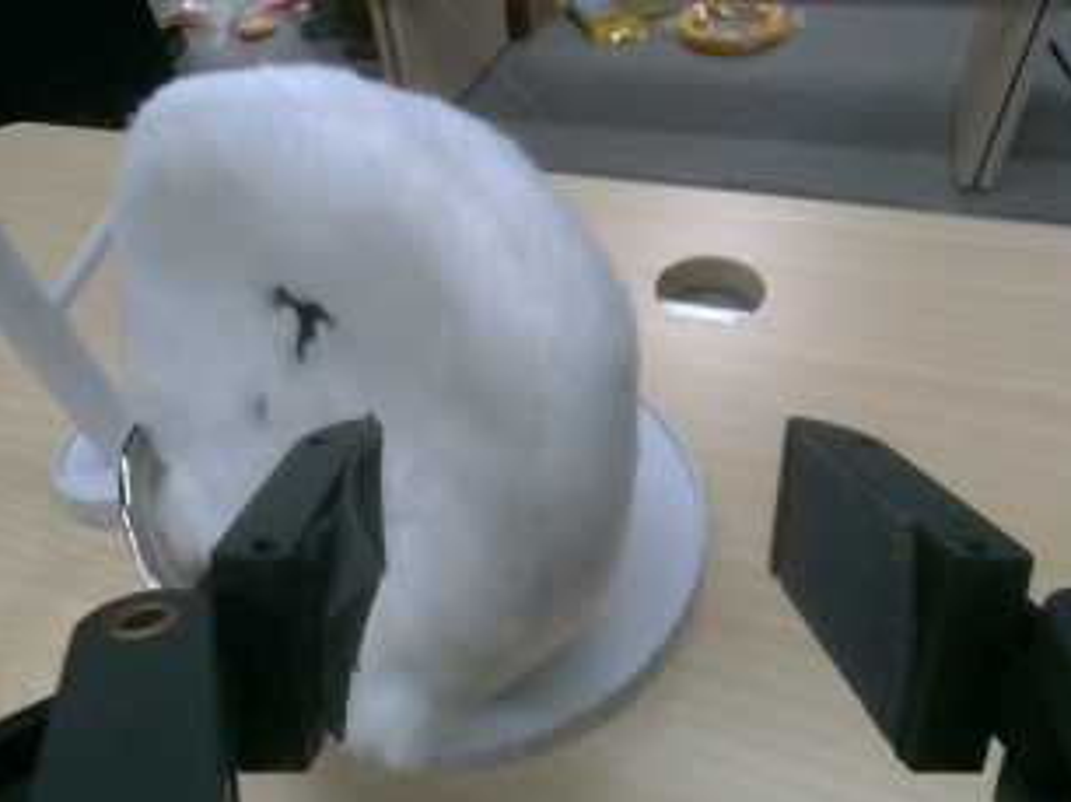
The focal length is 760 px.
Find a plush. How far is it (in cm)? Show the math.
Location: (383, 351)
Endpoints: (362, 78), (407, 770)
Apparent size = sqrt((407 - 362)**2 + (770 - 78)**2) = 693 px
Actual size ~ 12.9 cm
Distance from the camera = focal length * actual size / apparent size = 760 * 12.9 / 693 = 14.1 cm
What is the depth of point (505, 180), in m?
0.12
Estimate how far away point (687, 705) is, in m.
0.23
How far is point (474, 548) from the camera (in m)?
0.13
